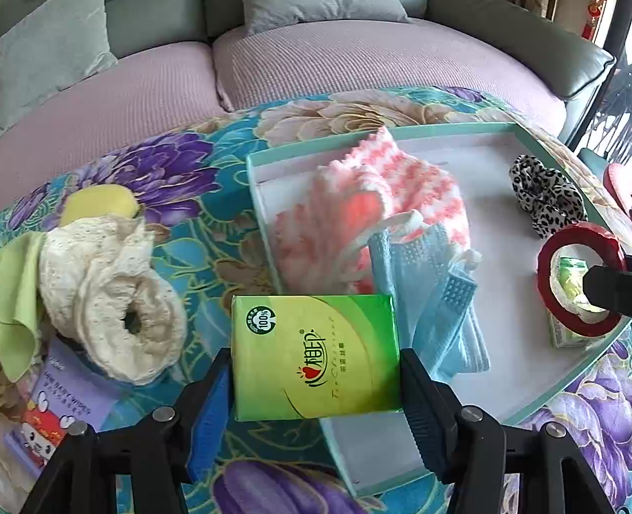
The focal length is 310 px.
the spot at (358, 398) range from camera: 0.102 metres
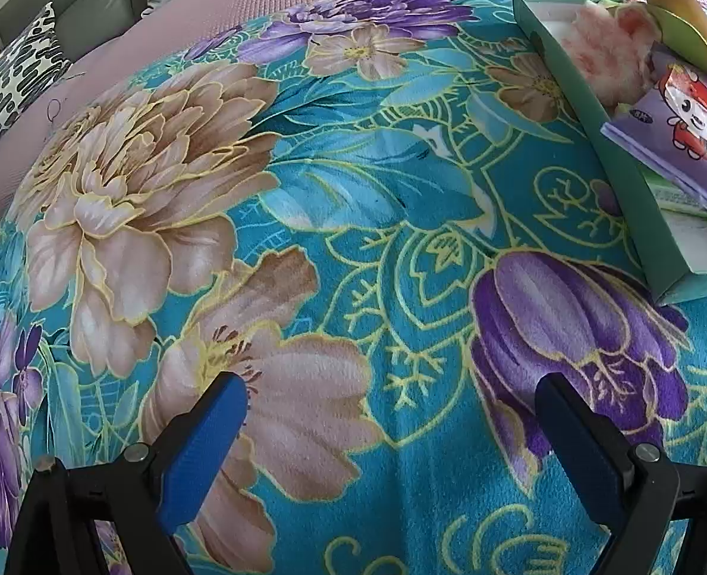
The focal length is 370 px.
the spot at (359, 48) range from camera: 0.223 metres
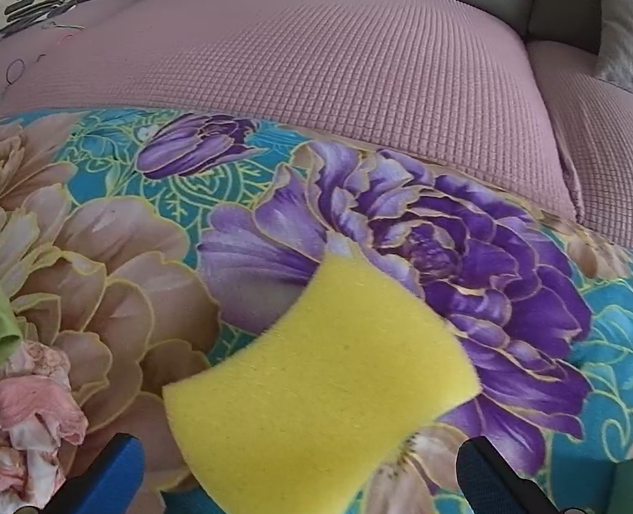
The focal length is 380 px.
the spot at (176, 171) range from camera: 0.215 metres
